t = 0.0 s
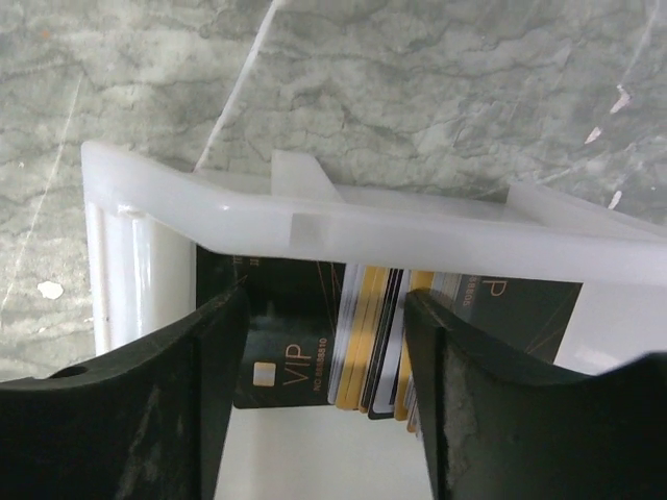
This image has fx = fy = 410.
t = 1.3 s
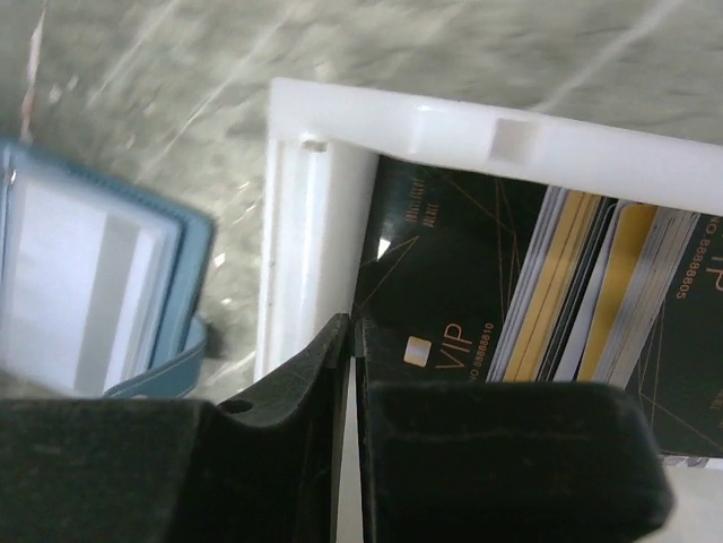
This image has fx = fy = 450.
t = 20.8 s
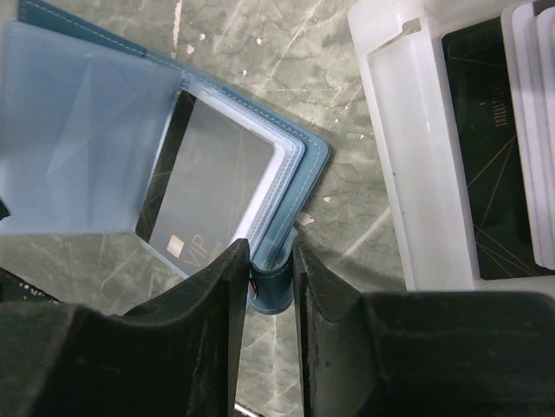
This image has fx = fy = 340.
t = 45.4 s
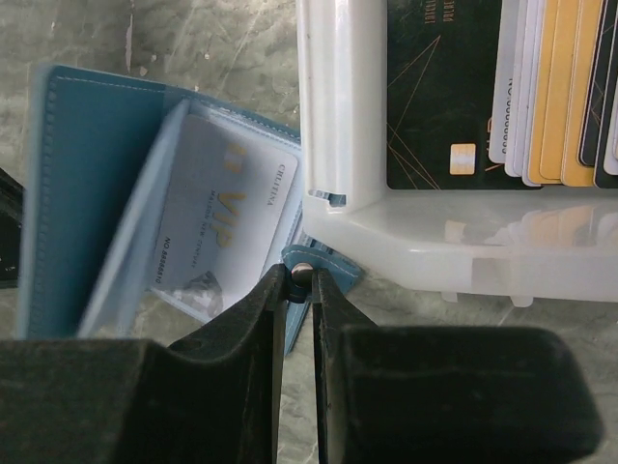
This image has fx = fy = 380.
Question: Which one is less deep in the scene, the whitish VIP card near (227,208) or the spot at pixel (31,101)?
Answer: The whitish VIP card near (227,208)

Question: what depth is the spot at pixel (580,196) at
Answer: About 5.0 inches

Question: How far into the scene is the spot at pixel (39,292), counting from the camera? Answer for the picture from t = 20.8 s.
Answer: About 10.2 inches

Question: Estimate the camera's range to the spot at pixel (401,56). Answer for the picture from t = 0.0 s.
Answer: About 5.5 inches

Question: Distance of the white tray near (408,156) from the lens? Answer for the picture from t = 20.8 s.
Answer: About 4.0 inches

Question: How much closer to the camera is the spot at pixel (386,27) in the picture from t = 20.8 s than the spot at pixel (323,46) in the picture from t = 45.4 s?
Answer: 0.9 inches

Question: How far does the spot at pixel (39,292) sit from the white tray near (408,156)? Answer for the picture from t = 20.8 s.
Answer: About 11.3 inches

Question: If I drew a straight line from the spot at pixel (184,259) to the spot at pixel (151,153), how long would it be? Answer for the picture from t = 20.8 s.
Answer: About 2.3 inches

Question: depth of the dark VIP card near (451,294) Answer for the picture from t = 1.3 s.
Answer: About 5.8 inches

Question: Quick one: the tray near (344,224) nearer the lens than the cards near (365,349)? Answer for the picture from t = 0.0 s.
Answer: Yes

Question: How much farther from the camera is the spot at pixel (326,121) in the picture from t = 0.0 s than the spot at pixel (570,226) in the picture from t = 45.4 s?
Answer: 1.9 inches

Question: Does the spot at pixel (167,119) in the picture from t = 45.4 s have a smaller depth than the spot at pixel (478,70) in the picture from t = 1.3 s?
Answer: No

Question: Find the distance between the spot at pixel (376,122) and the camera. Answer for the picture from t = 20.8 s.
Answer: About 4.3 inches

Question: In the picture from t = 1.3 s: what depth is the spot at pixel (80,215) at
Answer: About 6.4 inches

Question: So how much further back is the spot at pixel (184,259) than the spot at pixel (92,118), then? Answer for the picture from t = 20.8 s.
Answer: About 1.3 inches

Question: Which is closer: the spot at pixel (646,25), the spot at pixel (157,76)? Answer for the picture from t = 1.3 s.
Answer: The spot at pixel (646,25)

